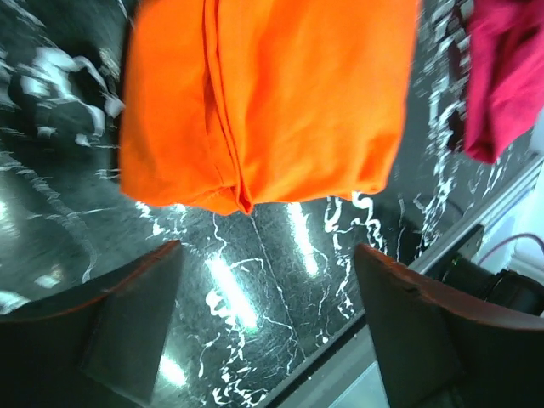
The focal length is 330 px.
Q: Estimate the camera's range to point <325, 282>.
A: Roughly 36.3 cm.
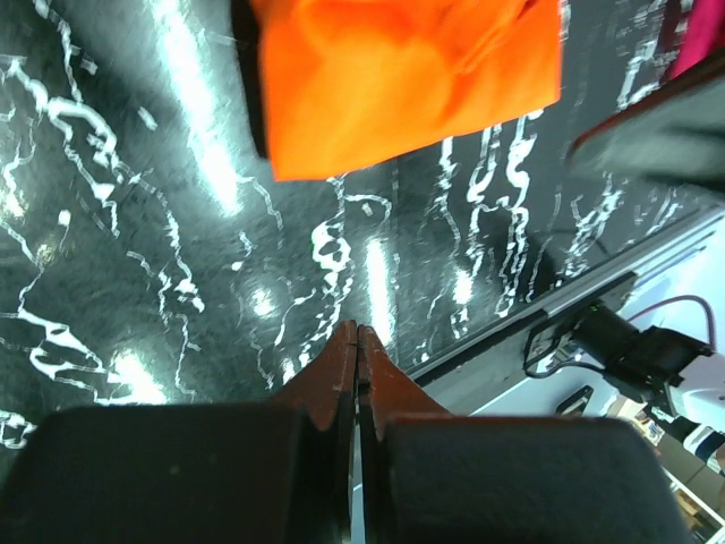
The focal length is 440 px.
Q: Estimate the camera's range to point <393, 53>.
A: Roughly 19.8 cm.
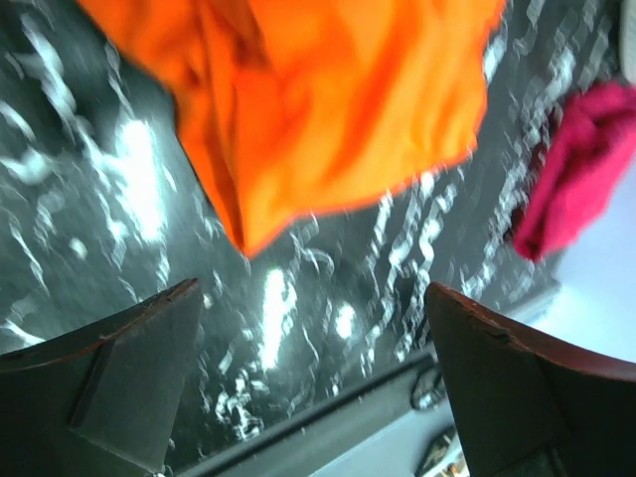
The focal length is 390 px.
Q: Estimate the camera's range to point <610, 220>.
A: Roughly 67.0 cm.
